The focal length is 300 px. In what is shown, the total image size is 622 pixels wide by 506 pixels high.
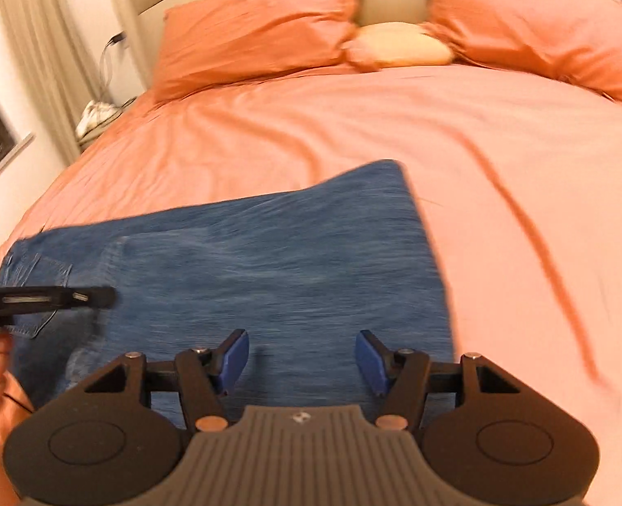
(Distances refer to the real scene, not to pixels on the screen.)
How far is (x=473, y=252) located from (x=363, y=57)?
52.6cm

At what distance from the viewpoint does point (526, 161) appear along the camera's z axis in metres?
0.29

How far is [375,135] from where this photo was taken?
38.6cm

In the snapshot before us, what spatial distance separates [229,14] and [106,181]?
0.53 meters

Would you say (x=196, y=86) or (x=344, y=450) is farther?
(x=196, y=86)

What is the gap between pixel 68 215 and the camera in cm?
51.2

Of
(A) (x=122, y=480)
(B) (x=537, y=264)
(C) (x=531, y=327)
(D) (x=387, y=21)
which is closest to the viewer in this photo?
(A) (x=122, y=480)

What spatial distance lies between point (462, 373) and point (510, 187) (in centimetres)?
27.8

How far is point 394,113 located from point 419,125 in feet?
0.18

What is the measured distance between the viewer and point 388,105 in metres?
0.44

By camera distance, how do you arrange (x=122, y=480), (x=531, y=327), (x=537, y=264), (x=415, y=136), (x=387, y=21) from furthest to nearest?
1. (x=387, y=21)
2. (x=415, y=136)
3. (x=537, y=264)
4. (x=531, y=327)
5. (x=122, y=480)

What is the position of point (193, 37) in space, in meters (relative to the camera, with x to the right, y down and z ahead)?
(-0.334, -0.625, 0.675)

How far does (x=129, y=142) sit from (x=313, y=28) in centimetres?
54.5

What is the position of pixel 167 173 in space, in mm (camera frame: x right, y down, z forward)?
(-250, -141, 482)

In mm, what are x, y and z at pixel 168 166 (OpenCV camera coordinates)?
(-258, -159, 499)

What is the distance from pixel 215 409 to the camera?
61 millimetres

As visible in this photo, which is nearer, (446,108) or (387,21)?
(446,108)

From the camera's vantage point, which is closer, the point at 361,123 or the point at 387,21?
the point at 361,123

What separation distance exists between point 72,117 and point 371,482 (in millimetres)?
1941

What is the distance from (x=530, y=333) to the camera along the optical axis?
18.2 cm

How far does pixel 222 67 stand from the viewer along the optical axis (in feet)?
2.21

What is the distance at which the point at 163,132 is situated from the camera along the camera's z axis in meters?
0.63

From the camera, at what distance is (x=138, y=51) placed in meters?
0.98
